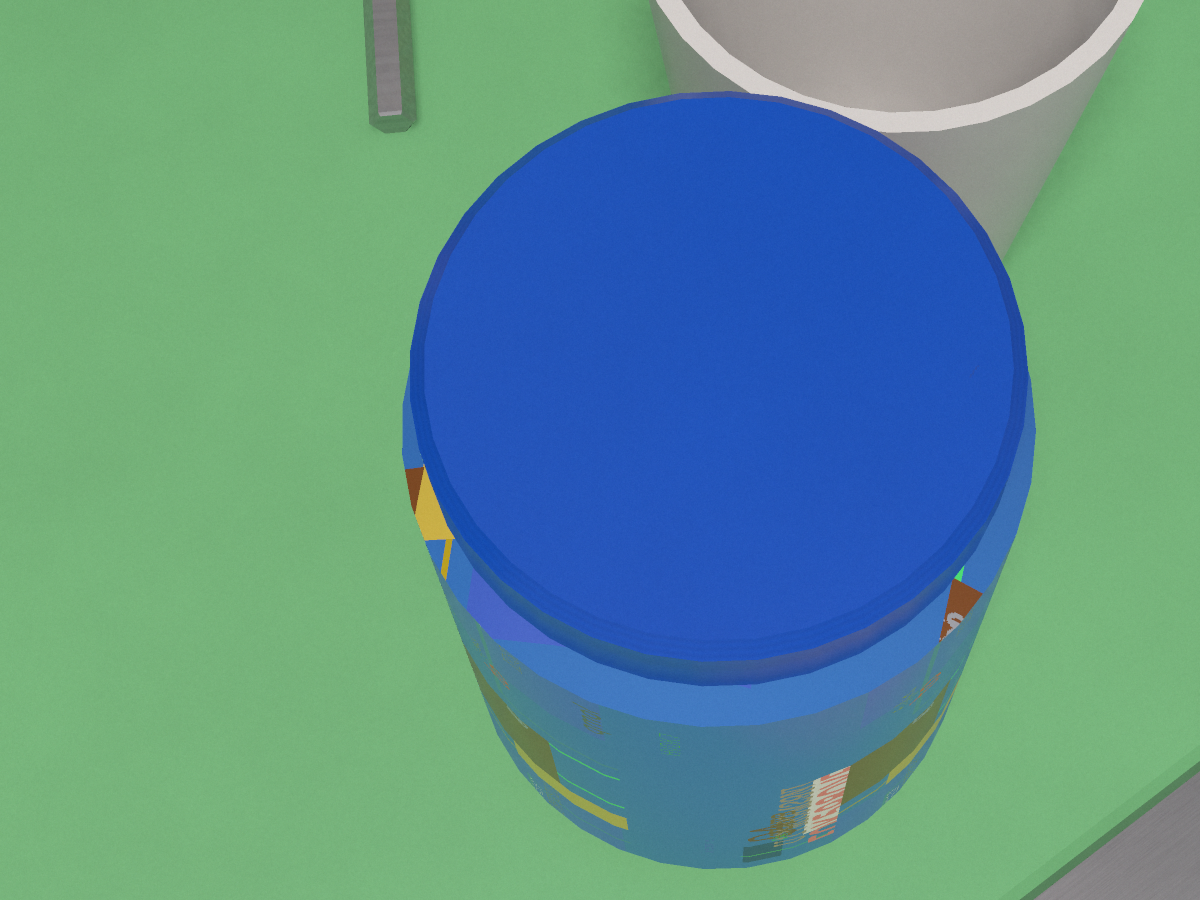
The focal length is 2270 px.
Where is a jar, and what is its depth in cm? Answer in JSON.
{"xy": [718, 467], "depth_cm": 26.7}
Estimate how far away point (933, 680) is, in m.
0.301
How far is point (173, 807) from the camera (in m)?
0.380
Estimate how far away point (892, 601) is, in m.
0.262
